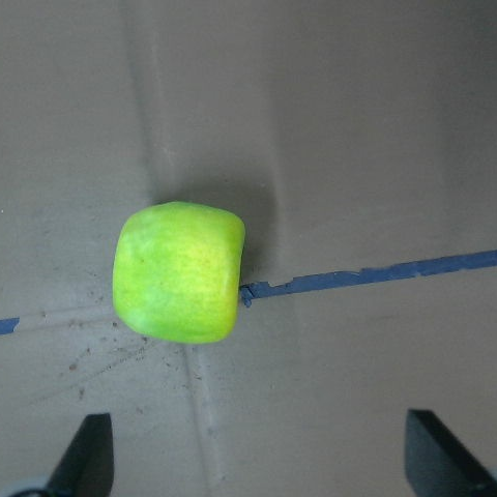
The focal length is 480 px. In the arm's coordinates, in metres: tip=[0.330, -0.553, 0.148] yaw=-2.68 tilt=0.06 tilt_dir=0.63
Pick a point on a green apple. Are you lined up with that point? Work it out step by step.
Green apple: pixel (178, 256)
Going straight down, the gripper lands at: (254, 314)
Error right in the image ~ -0.036 m
Error up in the image ~ 0.048 m
Image right, in the arm's axes = (cos(yaw), sin(yaw)) = (cos(-2.68), sin(-2.68)) = (-0.895, -0.445)
Image up, in the arm's axes = (-sin(yaw), cos(yaw)) = (0.445, -0.895)
Move = error right * image right + error up * image up = -0.036 * (-0.895, -0.445) + 0.048 * (0.445, -0.895) = (0.054, -0.027) m
New position = tip + move = (0.330, -0.553) + (0.054, -0.027) = (0.384, -0.580) m
Length of the move = sqrt(0.054**2 + (-0.027)**2) = 0.060 m
Lined up (within 0.02 m)? 0.060 >= 0.02, so no
